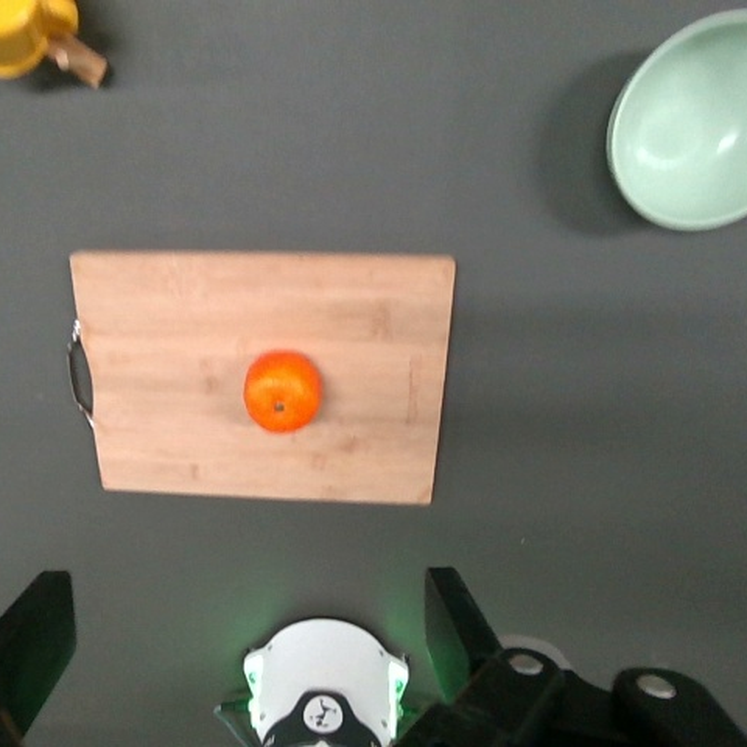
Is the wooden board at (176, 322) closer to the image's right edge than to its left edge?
no
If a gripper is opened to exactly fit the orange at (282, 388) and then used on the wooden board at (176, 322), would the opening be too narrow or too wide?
too narrow
